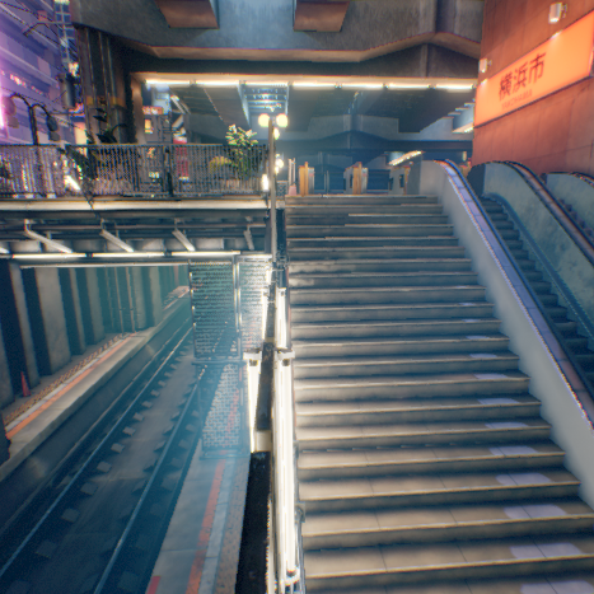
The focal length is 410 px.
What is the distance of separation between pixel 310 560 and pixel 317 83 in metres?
21.7

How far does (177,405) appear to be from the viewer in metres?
15.6

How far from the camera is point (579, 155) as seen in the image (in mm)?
11478

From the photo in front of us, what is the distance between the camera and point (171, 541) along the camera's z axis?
7.32 meters

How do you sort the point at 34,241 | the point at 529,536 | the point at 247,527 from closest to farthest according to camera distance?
the point at 247,527, the point at 529,536, the point at 34,241

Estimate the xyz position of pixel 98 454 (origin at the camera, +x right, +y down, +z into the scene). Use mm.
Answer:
(-5844, 4700, 12057)

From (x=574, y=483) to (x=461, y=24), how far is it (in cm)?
2060

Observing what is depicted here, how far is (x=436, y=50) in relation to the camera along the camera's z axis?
20531 millimetres

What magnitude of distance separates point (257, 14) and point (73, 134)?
101ft

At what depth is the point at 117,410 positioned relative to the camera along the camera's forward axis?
15.7 m

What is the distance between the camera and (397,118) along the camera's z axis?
40.8 meters

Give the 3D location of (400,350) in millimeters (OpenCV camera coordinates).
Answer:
(1880, 987, 7270)

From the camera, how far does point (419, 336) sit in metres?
7.49

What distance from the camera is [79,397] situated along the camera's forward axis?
44.7 feet

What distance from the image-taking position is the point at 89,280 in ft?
62.2

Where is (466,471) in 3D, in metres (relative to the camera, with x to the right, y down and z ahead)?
(2.51, 2.59, 5.81)

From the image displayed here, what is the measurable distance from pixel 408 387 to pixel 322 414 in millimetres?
1549

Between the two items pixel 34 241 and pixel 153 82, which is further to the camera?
pixel 153 82

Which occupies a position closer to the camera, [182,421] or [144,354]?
[182,421]

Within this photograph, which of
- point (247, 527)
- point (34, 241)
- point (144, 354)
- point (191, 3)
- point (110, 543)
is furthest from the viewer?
point (144, 354)

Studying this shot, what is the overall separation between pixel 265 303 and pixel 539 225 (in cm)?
759

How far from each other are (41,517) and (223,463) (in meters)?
4.40

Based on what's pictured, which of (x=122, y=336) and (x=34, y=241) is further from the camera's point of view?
(x=122, y=336)
